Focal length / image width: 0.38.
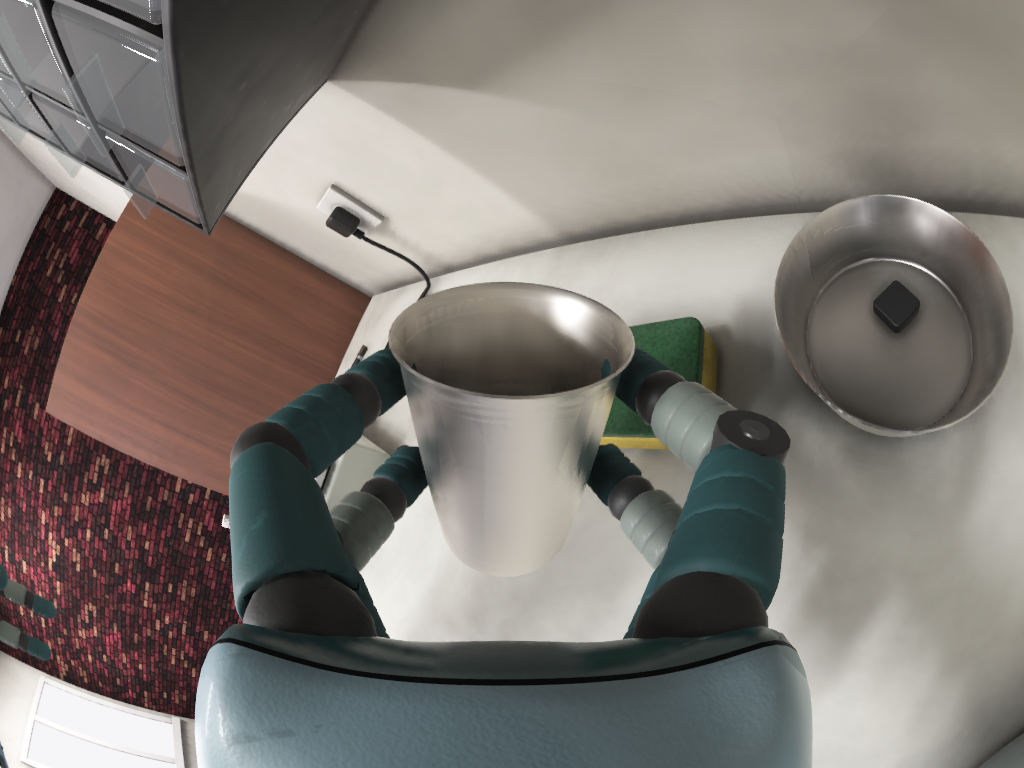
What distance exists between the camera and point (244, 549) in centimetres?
4.3

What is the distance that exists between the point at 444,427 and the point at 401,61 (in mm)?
266

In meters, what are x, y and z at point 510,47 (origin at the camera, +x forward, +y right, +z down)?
(0.171, -0.001, -0.200)

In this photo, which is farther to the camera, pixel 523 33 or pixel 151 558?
pixel 151 558

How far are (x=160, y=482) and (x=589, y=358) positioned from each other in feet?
7.316

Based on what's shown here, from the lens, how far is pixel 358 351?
2.256 feet

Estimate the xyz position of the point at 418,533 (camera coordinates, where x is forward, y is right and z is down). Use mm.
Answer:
(335, -86, 138)

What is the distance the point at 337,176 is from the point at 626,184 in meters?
0.325

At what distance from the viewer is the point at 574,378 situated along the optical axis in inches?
5.31

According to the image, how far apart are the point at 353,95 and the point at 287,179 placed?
0.790ft

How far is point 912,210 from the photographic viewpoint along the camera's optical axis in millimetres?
102

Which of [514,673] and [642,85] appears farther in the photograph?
[642,85]

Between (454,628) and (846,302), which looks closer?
(846,302)

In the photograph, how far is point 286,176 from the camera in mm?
403

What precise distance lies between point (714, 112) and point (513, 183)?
184 millimetres

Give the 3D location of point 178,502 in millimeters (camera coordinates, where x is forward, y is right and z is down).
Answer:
(1417, -1706, 606)

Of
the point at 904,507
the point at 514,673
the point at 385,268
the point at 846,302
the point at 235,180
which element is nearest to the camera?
the point at 514,673

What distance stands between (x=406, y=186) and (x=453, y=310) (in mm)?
313

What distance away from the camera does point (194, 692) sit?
4.354 feet

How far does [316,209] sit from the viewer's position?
47.9 cm

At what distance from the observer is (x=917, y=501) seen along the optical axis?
9.6 cm

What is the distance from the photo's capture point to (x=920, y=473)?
0.324ft

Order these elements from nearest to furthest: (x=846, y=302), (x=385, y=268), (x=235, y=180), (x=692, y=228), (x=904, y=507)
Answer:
(x=904, y=507) < (x=846, y=302) < (x=235, y=180) < (x=692, y=228) < (x=385, y=268)
